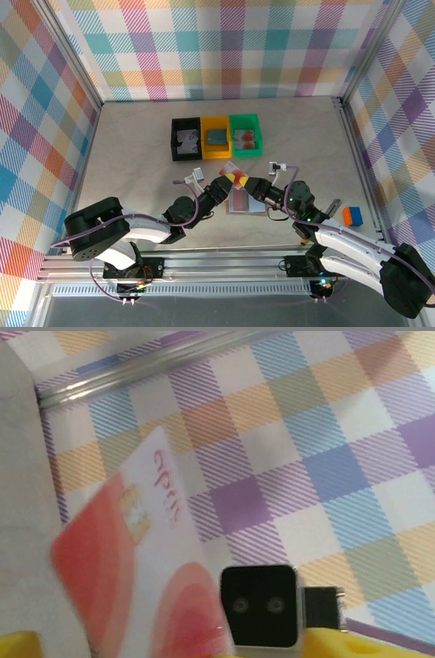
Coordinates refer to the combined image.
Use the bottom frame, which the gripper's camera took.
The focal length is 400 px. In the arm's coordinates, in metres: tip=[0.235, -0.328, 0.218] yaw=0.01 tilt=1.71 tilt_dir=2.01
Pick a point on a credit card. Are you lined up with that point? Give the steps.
Credit card: pixel (137, 580)
Spot straight below the gripper: (170, 651)
Offset right in the picture ≈ -0.019 m
Offset up in the picture ≈ -0.010 m (as if seen from straight overhead; perspective puts the point's pixel above the landing spot)
Picture right, in the arm's axes = (cos(yaw), sin(yaw)) = (cos(0.01), sin(0.01)) = (1.000, 0.010)
Picture up, in the arm's axes = (-sin(yaw), cos(yaw)) = (-0.010, 1.000)
Move = offset right × picture right + offset up × picture up = -0.019 × (1.000, 0.010) + (-0.010) × (-0.010, 1.000) = (-0.019, -0.010) m
New position = tip + move = (0.235, -0.328) + (-0.019, -0.010) = (0.216, -0.338) m
Distance to move = √((-0.019)² + (-0.010)²) = 0.021 m
Lined up (within 0.02 m)? 0.021 ≥ 0.02, so no
